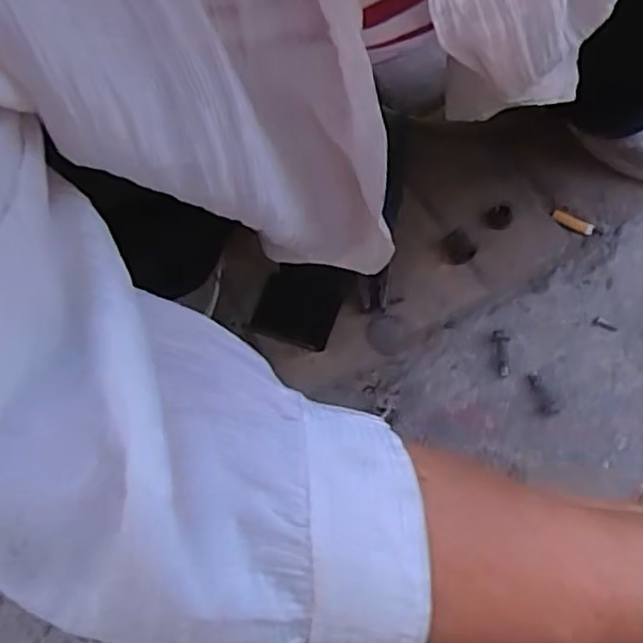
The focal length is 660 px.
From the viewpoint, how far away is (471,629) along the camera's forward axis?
6.90 inches

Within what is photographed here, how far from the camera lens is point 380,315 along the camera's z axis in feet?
1.840

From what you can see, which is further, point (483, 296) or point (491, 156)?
point (491, 156)

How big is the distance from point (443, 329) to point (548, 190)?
181 mm

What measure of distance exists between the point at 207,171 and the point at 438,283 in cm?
38.6

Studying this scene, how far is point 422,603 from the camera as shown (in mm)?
173

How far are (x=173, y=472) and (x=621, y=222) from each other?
53.6 centimetres

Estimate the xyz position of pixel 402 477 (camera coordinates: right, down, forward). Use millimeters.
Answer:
(23, 44, 187)

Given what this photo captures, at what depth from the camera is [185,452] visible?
0.556 ft

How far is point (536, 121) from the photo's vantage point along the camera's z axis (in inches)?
25.97

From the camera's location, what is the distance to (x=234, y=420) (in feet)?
0.609

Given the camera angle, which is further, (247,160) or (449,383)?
(449,383)

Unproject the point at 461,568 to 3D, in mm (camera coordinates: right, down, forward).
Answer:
(38, 67, 177)

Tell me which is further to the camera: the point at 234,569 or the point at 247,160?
the point at 247,160

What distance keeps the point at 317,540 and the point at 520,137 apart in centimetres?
57.2

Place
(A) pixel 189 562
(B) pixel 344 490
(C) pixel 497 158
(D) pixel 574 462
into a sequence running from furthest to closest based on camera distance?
1. (C) pixel 497 158
2. (D) pixel 574 462
3. (B) pixel 344 490
4. (A) pixel 189 562

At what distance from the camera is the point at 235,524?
0.169m

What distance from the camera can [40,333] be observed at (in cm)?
17.6

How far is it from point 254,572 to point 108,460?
48 mm

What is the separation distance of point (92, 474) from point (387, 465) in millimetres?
81

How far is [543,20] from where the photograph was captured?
239 millimetres

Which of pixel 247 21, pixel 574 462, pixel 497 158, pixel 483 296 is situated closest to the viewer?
pixel 247 21

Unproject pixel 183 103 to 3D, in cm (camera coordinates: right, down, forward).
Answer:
(-4.0, -6.3, 19.1)
